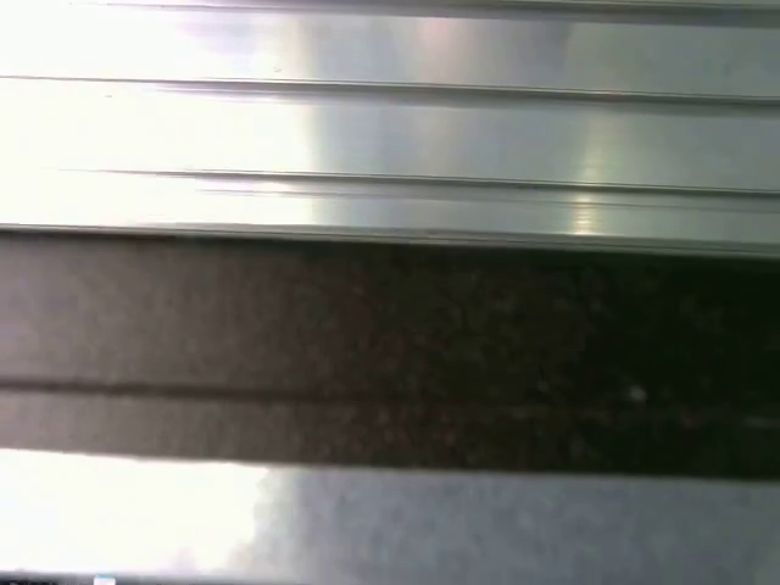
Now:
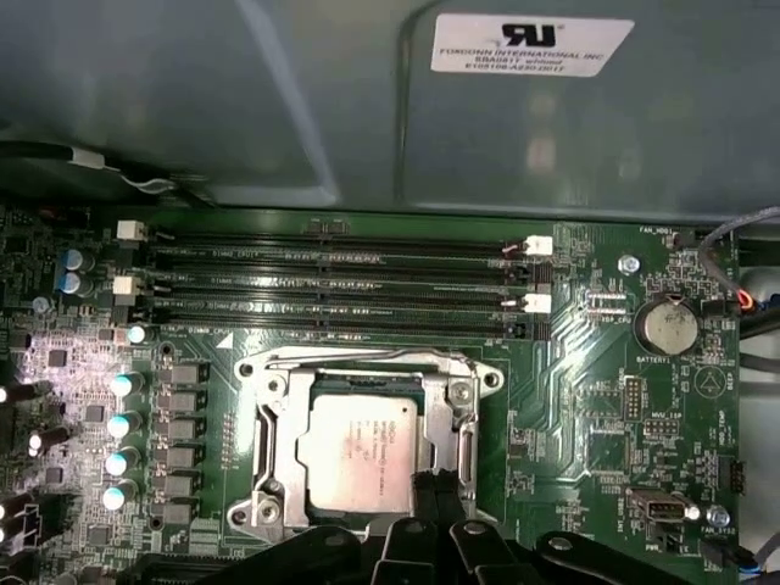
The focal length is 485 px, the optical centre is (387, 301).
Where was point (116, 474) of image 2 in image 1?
out of view
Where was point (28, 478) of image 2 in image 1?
out of view
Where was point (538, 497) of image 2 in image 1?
out of view
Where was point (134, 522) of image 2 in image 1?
out of view
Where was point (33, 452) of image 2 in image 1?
out of view
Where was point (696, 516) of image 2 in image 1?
out of view
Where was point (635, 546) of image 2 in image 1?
out of view
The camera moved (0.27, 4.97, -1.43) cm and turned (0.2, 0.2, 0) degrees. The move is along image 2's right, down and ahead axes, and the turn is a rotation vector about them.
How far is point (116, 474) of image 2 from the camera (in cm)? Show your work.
Match in image 1: out of view, so can't triangulate
Depth ≈ 17.6 cm
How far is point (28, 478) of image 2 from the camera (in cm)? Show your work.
Match in image 1: out of view, so can't triangulate
Depth ≈ 18.5 cm
